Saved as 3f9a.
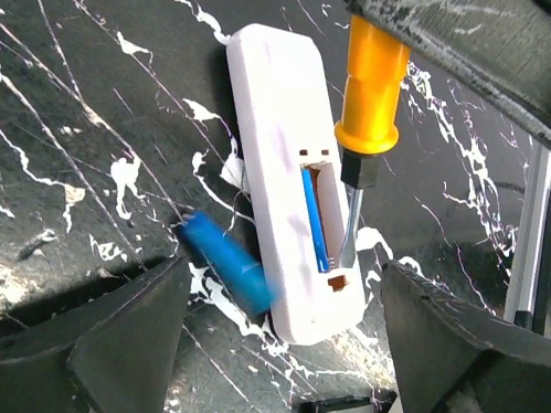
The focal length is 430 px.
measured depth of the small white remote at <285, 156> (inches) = 6.7
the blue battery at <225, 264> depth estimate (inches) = 6.3
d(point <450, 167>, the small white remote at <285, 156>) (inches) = 7.2
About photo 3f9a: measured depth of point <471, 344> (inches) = 3.0
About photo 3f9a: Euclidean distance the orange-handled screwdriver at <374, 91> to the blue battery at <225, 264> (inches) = 3.3
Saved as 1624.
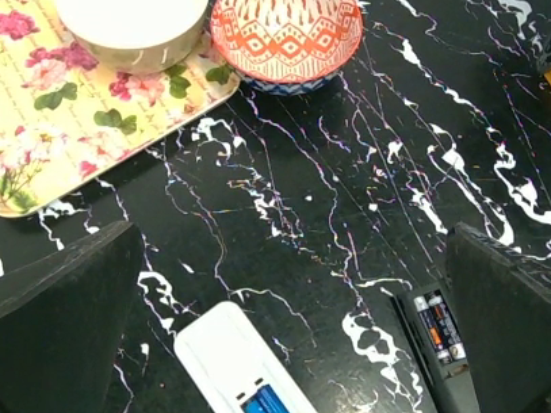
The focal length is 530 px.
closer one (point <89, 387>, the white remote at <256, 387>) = point <89, 387>
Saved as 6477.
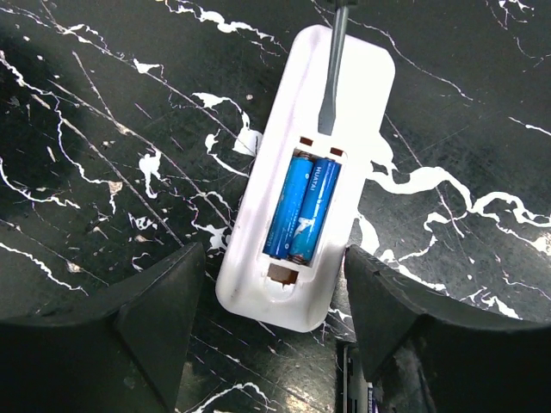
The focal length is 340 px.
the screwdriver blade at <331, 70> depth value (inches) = 5.2
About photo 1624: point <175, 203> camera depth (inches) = 15.7
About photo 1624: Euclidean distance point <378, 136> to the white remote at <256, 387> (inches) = 8.4
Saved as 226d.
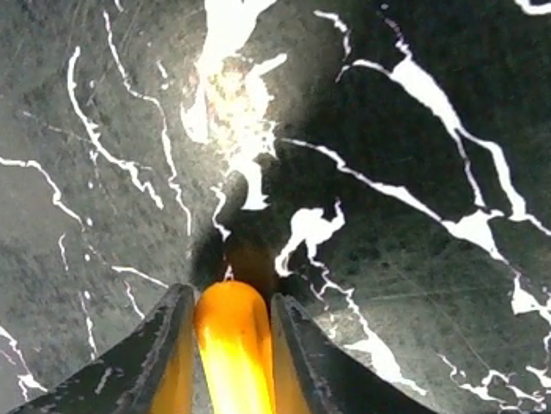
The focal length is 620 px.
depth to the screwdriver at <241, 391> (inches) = 5.8
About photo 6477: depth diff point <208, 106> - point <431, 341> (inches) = 3.5
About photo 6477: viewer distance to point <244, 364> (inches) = 6.0
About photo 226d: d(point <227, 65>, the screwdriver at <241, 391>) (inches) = 3.0
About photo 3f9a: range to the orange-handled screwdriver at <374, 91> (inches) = 4.5
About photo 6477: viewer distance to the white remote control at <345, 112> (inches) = 5.6
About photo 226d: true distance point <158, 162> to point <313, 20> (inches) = 1.9
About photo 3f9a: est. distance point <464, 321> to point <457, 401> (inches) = 0.6
